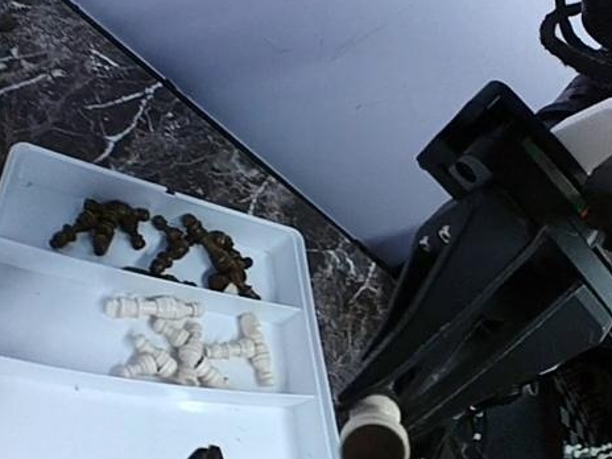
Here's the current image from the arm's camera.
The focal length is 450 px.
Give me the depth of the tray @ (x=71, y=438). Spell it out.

Twenty-five centimetres

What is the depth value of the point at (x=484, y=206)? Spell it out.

Twelve centimetres

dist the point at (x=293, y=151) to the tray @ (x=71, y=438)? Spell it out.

Forty-five centimetres

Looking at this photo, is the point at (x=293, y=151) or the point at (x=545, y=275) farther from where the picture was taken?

The point at (x=293, y=151)

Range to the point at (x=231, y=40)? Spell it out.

Fifty-three centimetres

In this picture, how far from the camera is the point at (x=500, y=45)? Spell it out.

Forty-five centimetres

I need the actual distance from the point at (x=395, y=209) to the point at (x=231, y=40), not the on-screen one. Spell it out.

Thirty-one centimetres

